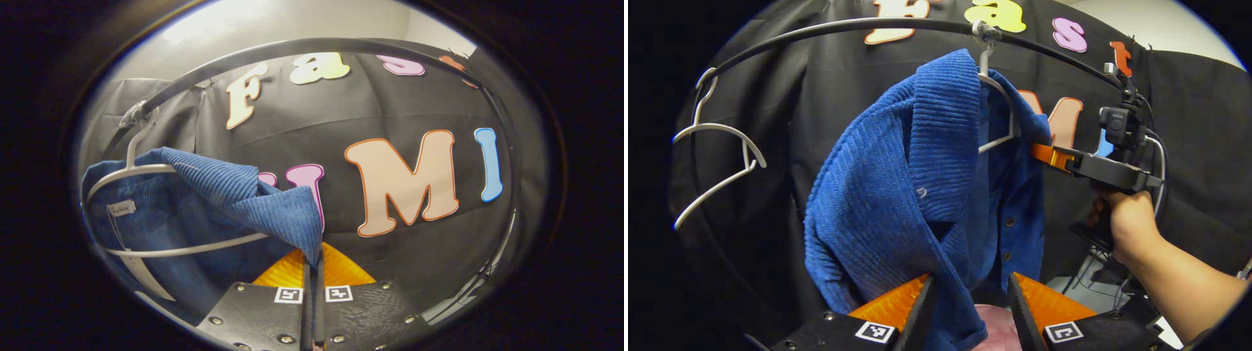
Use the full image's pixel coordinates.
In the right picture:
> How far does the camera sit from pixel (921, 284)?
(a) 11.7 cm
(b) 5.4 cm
(a)
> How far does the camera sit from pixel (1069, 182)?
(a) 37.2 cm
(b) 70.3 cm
(b)
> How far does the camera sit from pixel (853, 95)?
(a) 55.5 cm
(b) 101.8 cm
(a)
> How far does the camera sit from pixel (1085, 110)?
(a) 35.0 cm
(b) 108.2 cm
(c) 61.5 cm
(c)
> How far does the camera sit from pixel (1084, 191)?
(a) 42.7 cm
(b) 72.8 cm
(b)
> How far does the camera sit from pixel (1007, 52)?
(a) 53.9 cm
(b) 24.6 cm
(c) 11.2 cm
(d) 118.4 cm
(a)
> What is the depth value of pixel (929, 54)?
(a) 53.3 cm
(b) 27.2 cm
(a)
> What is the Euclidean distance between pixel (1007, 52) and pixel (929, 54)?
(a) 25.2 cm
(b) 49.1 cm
(a)
